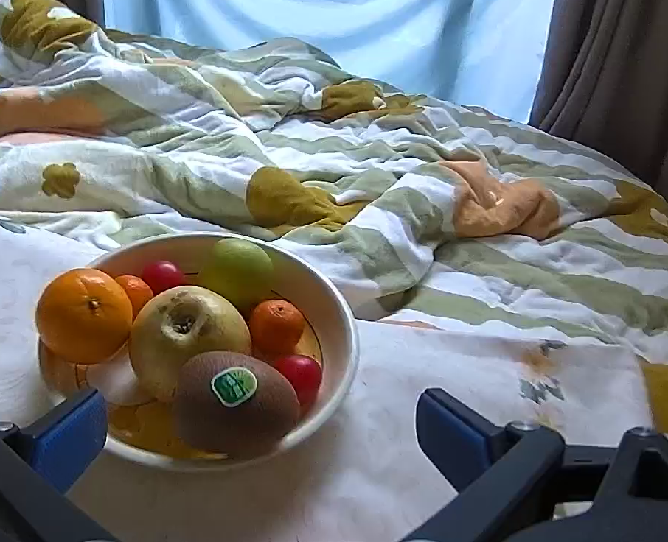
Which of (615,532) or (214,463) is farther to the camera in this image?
(214,463)

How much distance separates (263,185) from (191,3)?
1.00m

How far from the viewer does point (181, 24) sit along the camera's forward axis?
1.49m

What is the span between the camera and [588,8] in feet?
3.63

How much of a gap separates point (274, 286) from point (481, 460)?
0.967 ft

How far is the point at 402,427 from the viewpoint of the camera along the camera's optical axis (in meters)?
0.33

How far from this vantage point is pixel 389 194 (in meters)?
0.77

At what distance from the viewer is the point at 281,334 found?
338 millimetres

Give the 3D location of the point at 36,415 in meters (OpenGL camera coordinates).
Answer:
(-0.176, -0.089, -0.287)

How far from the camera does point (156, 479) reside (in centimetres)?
27.5

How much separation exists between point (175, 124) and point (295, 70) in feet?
1.19

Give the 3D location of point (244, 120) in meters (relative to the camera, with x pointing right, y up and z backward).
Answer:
(-0.169, 0.292, -1.026)

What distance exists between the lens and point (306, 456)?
0.30 meters

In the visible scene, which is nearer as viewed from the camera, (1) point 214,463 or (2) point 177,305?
(1) point 214,463

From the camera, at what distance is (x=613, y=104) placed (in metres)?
1.20

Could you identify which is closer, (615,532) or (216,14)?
(615,532)

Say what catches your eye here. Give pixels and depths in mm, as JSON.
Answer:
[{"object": "kiwi", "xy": [237, 403], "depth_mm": 244}, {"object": "big orange", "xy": [82, 314], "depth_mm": 277}, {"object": "bed", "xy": [509, 255], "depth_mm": 815}, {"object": "yellow apple", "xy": [188, 340], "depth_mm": 281}, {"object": "green apple", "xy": [243, 270], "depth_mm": 351}, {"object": "cream bowl", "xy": [343, 329], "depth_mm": 346}]

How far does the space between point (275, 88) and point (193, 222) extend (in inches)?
18.33
